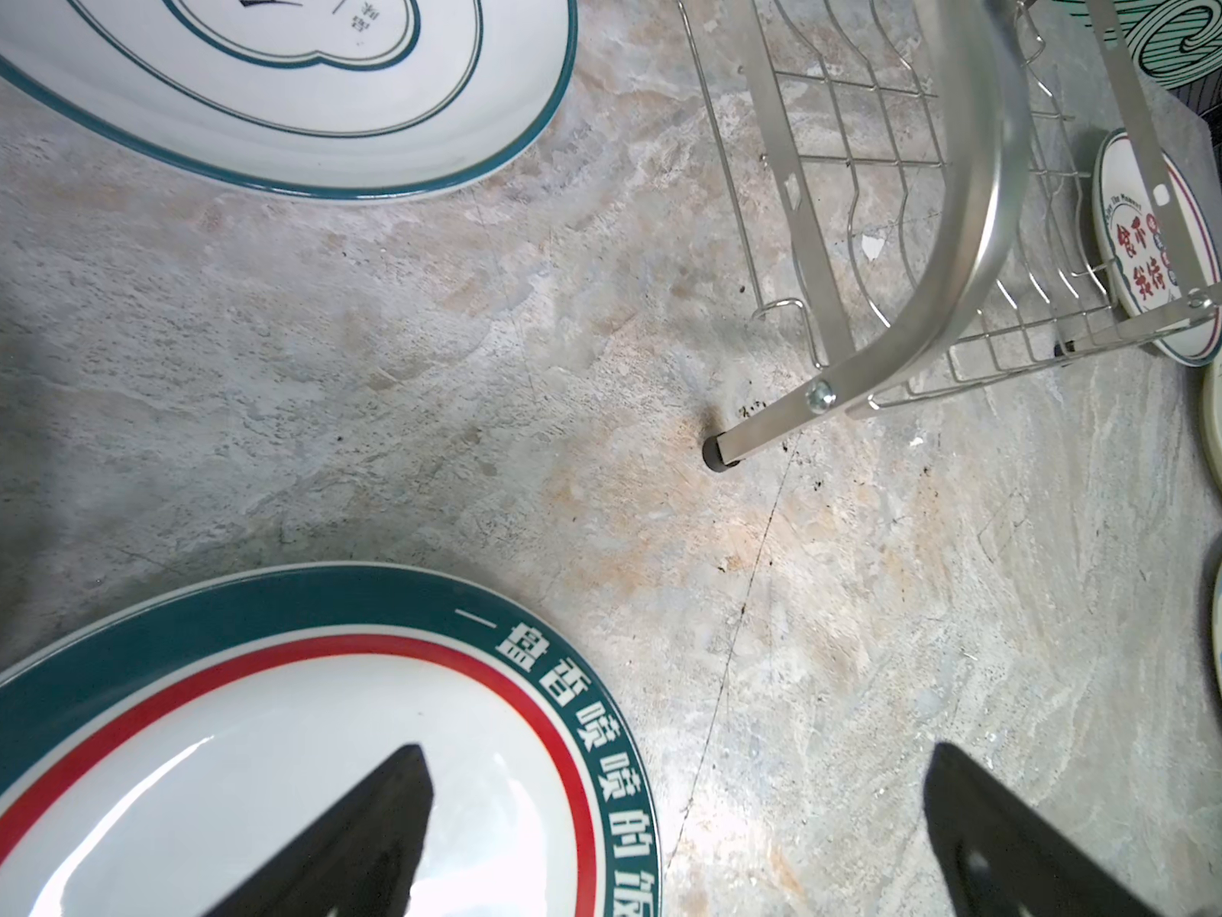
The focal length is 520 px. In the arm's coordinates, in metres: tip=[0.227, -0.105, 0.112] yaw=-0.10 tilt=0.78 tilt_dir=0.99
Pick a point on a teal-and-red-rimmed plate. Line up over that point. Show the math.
Teal-and-red-rimmed plate: at (272, 755)
Where the gripper would land: (562, 687)
Error right in the picture ≈ -0.081 m
Error up in the picture ≈ -0.015 m
Picture right, in the arm's axes = (cos(yaw), sin(yaw)) = (cos(-0.10), sin(-0.10)) = (0.995, -0.100)
Picture up, in the arm's axes = (-sin(yaw), cos(yaw)) = (0.100, 0.995)
Move = error right * picture right + error up * picture up = -0.081 * (0.995, -0.100) + (-0.015) * (0.100, 0.995) = (-0.082, -0.007) m
New position = tip + move = (0.227, -0.105) + (-0.082, -0.007) = (0.145, -0.112) m
Distance to move = sqrt((-0.082)^2 + (-0.007)^2) = 0.082 m
Lined up to begin with (within 0.02 m)? 0.082 >= 0.02, so no
